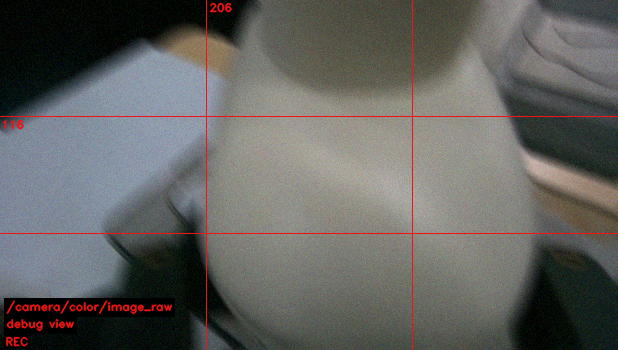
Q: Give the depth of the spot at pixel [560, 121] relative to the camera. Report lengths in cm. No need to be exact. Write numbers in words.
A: one hundred twenty centimetres
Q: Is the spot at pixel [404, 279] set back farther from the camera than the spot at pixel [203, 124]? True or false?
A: false
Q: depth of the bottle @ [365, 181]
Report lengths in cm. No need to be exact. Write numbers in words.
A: six centimetres
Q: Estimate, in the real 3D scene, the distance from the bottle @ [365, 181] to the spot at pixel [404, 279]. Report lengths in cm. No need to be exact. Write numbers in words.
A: two centimetres
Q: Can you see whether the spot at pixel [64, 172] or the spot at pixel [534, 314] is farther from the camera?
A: the spot at pixel [64, 172]
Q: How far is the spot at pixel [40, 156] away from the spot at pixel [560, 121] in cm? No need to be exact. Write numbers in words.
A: one hundred fifty-three centimetres
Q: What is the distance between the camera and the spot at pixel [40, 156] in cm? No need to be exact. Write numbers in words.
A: twenty-nine centimetres
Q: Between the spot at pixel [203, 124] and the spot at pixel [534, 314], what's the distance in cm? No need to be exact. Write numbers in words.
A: thirty centimetres
